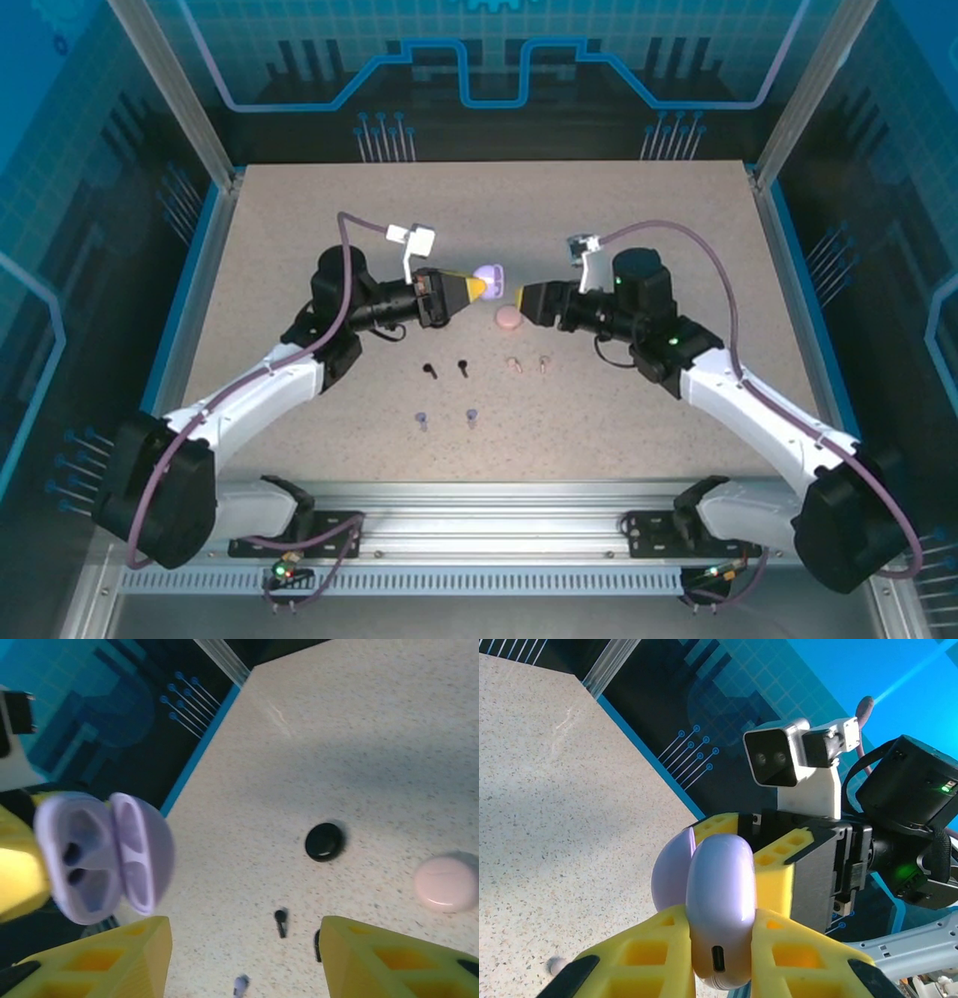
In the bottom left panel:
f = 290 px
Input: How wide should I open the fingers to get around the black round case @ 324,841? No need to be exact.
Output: 2 inches.
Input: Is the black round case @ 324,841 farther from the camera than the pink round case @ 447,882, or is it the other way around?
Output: The black round case.
